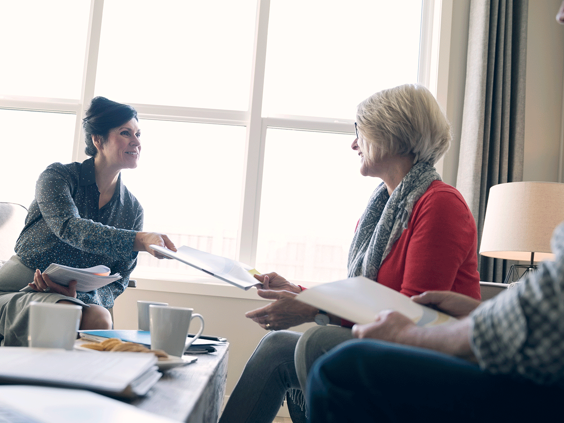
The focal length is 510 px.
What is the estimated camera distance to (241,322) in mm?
2761

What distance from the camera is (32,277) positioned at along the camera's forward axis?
73.5 inches

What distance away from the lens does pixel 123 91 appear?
3.06m

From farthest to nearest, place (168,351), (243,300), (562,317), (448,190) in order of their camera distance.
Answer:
1. (243,300)
2. (448,190)
3. (168,351)
4. (562,317)

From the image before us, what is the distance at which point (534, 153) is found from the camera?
308 centimetres

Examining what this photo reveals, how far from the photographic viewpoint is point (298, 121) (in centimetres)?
306

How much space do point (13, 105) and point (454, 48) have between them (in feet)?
8.63

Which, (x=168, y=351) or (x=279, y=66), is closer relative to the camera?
(x=168, y=351)

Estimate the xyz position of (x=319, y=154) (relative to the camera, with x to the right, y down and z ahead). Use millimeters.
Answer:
(220, -342, 3092)

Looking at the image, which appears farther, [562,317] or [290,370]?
[290,370]

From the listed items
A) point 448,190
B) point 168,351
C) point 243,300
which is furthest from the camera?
point 243,300

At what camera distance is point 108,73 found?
3.05m

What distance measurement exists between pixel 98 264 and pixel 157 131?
4.14ft

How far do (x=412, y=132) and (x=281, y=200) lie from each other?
5.05ft

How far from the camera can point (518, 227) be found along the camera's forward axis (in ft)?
7.76

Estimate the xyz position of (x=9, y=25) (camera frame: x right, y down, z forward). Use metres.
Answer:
(-1.71, -1.17, 3.11)

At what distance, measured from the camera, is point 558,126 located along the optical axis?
310 cm

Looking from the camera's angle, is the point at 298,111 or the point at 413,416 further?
the point at 298,111

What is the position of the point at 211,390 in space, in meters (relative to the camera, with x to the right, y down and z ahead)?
(-0.13, 0.33, 0.93)

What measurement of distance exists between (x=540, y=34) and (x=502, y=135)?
719mm

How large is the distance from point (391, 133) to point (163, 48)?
6.65 feet

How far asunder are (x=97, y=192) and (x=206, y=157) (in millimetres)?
1006

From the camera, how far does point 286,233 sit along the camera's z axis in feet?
9.91
